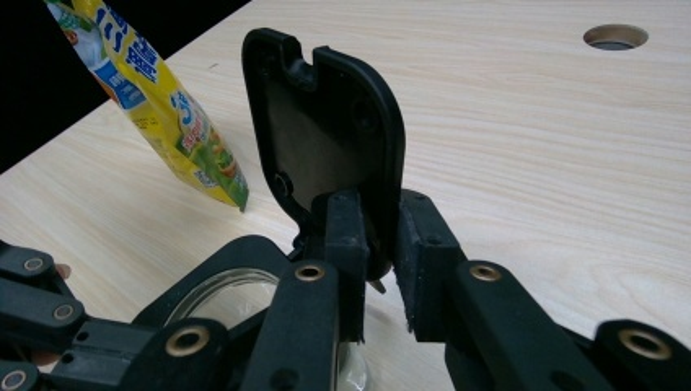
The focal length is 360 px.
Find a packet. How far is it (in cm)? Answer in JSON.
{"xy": [131, 70], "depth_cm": 20.1}
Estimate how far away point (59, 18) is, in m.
0.186
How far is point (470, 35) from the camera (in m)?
0.389
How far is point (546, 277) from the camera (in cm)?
20.0
